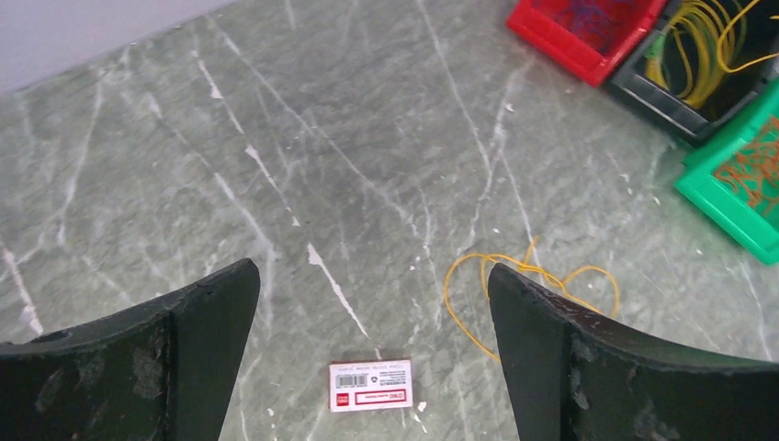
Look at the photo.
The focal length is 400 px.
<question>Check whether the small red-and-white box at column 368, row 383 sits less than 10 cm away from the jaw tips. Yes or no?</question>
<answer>no</answer>
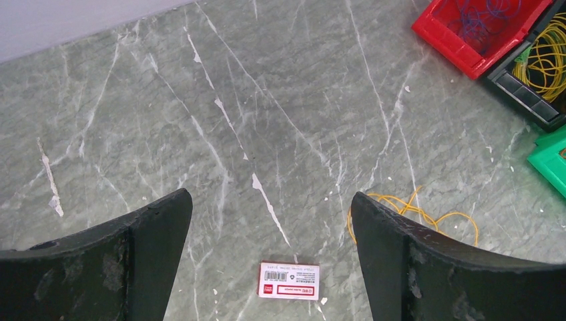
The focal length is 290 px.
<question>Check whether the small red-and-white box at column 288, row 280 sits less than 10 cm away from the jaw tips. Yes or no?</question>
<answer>no</answer>
